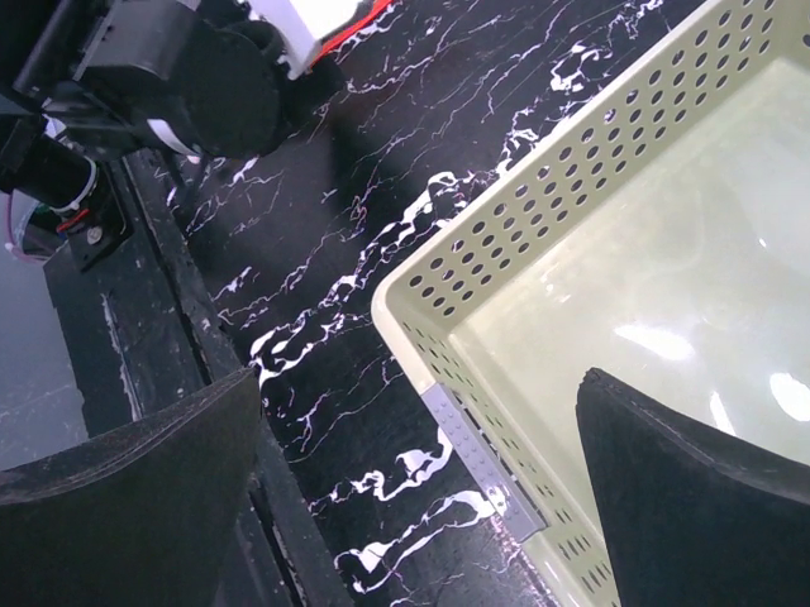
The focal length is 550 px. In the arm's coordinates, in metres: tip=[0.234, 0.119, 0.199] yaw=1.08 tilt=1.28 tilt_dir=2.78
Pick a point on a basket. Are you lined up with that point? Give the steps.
Basket: pixel (709, 252)
Where the gripper would land if it went straight down: (544, 456)
Gap right in the picture ≈ 0.104 m
Gap up in the picture ≈ 0.107 m
Picture right, in the arm's axes = (cos(yaw), sin(yaw)) = (cos(1.08), sin(1.08)) = (0.471, 0.882)
Picture up, in the arm's axes = (-sin(yaw), cos(yaw)) = (-0.882, 0.471)
Move = gap right * picture right + gap up * picture up = 0.104 * (0.471, 0.882) + 0.107 * (-0.882, 0.471) = (-0.045, 0.142) m
New position = tip + move = (0.234, 0.119) + (-0.045, 0.142) = (0.189, 0.261) m
Length of the move = sqrt((-0.045)^2 + 0.142^2) = 0.149 m
Lined up (within 0.02 m)? 0.149 >= 0.02, so no
